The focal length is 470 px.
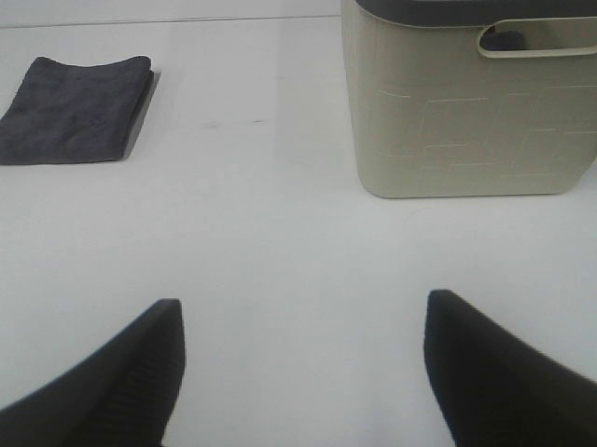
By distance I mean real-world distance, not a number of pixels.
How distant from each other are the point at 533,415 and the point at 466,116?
0.327 metres

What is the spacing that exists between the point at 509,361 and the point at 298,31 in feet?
2.141

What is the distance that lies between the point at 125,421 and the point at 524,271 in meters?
0.389

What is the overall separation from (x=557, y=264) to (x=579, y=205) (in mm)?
79

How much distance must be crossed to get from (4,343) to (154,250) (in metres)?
0.135

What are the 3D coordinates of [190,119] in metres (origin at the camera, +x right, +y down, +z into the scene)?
(-0.128, -0.104, 0.553)

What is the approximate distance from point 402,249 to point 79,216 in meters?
0.313

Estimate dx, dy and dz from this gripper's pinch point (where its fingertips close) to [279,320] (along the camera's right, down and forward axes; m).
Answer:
(-0.016, 0.061, 0.260)

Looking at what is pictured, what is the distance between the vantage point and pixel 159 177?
19.42 inches

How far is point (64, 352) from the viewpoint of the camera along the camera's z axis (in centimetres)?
37.1

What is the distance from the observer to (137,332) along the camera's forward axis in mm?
97

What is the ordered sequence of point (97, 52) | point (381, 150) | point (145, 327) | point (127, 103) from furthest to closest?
point (97, 52) > point (127, 103) > point (381, 150) > point (145, 327)

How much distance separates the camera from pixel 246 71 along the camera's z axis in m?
0.613

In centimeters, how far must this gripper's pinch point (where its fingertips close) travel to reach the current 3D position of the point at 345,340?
26.0

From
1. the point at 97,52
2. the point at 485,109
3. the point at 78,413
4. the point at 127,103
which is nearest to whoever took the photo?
the point at 78,413

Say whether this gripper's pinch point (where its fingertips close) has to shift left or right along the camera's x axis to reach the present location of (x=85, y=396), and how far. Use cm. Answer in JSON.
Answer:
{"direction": "left", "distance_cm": 3.4}

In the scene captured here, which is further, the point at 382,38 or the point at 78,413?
the point at 382,38

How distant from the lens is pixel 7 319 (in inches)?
15.43

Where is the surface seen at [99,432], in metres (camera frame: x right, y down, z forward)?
(-0.030, 0.034, 0.072)

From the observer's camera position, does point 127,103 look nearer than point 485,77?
No

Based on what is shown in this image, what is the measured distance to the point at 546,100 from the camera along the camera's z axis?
13.84 inches

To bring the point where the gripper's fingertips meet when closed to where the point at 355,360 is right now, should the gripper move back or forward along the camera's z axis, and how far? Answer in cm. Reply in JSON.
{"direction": "forward", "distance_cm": 23.6}

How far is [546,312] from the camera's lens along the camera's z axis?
376 mm

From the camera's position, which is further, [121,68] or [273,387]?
[121,68]

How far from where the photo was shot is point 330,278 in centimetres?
40.5

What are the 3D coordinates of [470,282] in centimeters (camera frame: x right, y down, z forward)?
(14.5, 6.4, 39.6)

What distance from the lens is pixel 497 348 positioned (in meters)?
0.088
